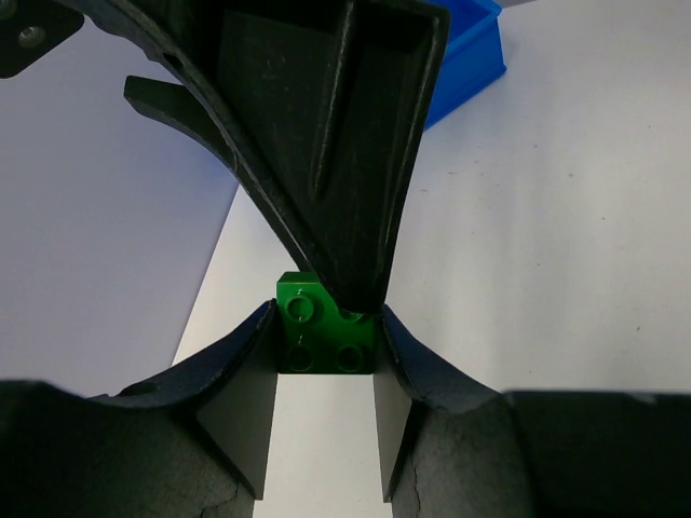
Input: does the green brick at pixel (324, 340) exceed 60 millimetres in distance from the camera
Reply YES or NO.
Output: YES.
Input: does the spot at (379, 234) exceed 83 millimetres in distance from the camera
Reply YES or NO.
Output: YES.
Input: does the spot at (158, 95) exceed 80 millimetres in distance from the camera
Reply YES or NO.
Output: YES.
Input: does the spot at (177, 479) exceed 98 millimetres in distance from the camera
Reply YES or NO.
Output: NO.
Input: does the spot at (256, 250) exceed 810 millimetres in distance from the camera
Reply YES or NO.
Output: NO.
